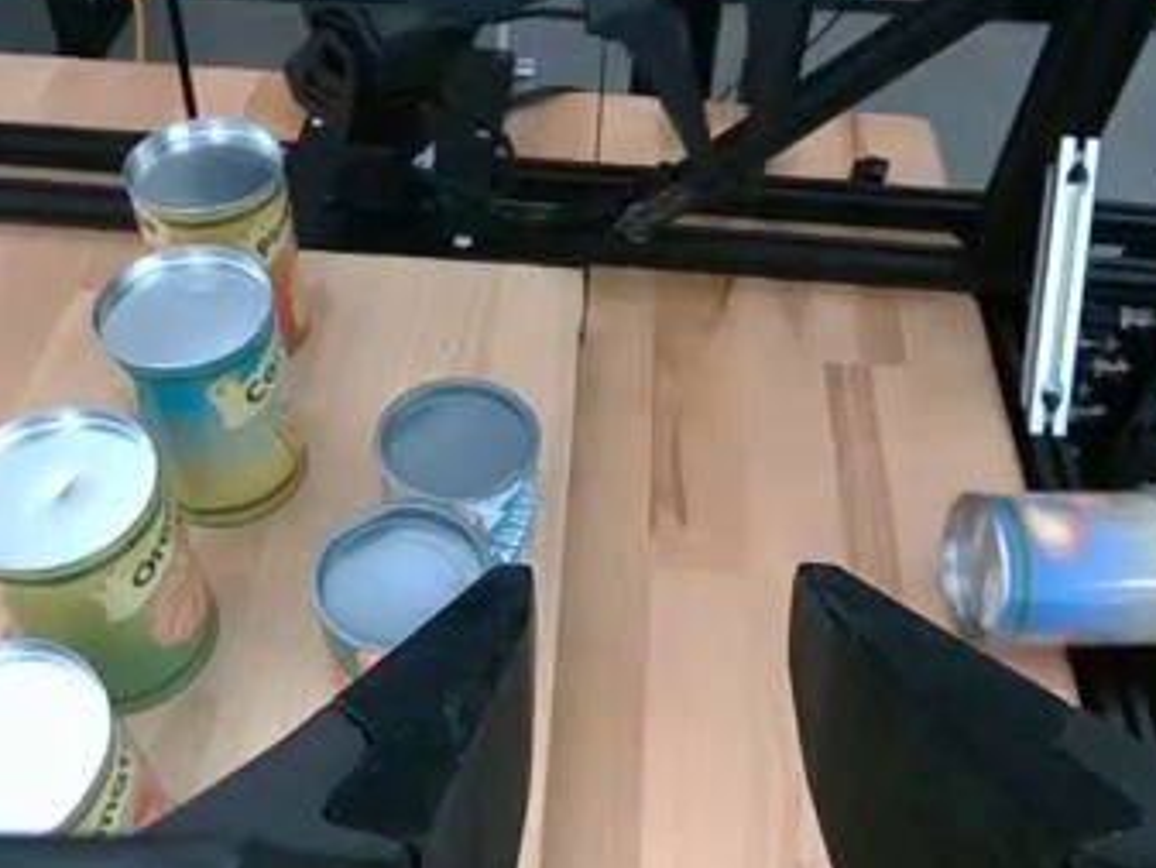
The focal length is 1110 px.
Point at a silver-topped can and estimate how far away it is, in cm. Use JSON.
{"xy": [183, 310], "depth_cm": 42.1}
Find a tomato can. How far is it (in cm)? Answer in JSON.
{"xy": [1075, 567], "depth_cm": 45.4}
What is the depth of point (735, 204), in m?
0.67
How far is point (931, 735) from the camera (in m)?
0.07
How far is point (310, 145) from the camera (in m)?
0.68
